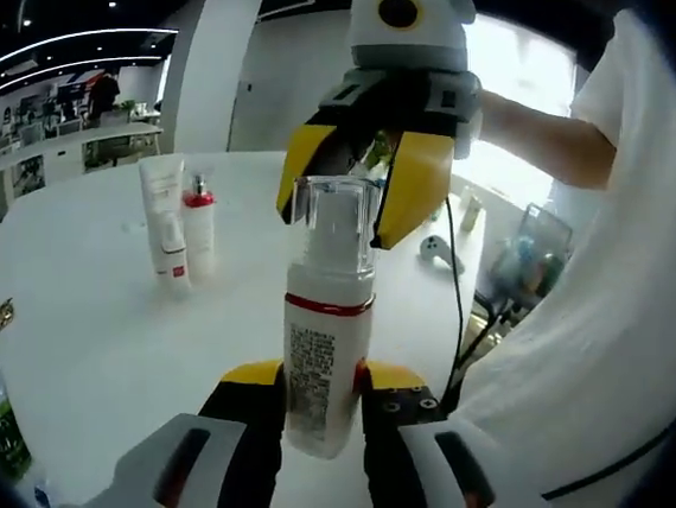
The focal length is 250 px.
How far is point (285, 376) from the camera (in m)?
0.09
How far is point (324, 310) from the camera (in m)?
0.08
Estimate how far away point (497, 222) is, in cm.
180.1
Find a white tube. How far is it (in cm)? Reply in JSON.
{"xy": [160, 172], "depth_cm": 23.3}
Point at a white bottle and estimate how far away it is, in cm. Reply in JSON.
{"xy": [330, 279], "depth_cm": 7.8}
